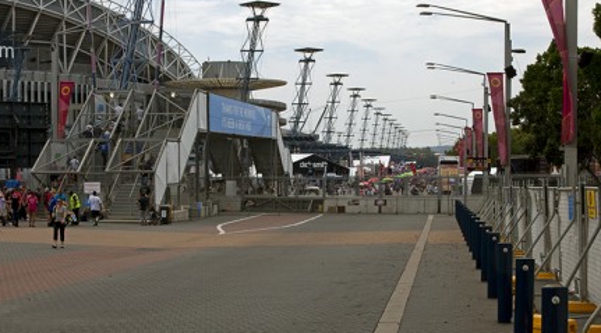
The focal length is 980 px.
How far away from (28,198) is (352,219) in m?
15.9

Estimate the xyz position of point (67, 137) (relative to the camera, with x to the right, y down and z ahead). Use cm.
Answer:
(-1150, -145, 4792)

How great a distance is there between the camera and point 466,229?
28.0 metres

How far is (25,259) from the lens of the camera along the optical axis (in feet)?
77.4

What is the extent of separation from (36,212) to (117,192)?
12.2 feet

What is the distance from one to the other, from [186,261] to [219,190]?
37486 mm

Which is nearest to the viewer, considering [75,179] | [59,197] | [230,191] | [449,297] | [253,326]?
[253,326]

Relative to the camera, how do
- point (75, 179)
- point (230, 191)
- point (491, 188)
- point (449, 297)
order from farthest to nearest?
point (230, 191)
point (75, 179)
point (491, 188)
point (449, 297)

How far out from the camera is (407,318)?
42.7ft

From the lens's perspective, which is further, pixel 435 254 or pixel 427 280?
pixel 435 254

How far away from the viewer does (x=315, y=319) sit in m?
12.9

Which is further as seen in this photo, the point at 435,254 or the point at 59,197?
the point at 59,197

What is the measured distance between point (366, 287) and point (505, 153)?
1504cm

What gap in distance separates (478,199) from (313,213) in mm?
9568

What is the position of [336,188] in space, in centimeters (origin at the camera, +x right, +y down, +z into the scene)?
(229, 141, 6210)

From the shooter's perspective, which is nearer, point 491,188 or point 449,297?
point 449,297

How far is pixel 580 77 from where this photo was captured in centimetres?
3916

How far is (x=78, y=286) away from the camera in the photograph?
17.4m

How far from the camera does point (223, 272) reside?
66.1 feet

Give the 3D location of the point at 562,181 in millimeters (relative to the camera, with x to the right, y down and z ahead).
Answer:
(4711, 276, 17778)

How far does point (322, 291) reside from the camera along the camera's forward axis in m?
16.2

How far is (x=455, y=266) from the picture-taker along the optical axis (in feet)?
69.2

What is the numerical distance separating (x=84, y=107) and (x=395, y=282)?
3368 centimetres
